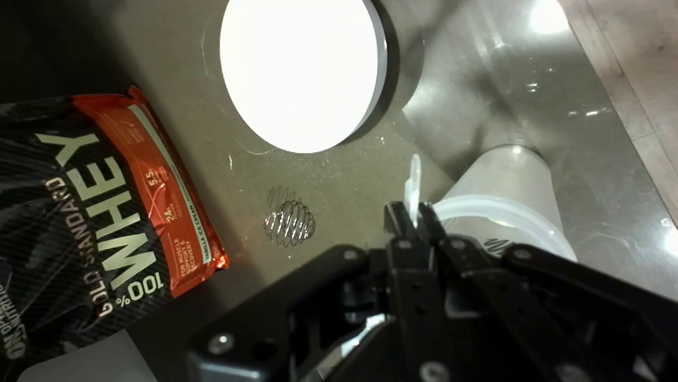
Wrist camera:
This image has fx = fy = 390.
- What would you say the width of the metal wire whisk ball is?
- Something like 2.2 inches.
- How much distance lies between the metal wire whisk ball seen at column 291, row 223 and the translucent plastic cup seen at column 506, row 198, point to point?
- Estimated: 13.2 inches.
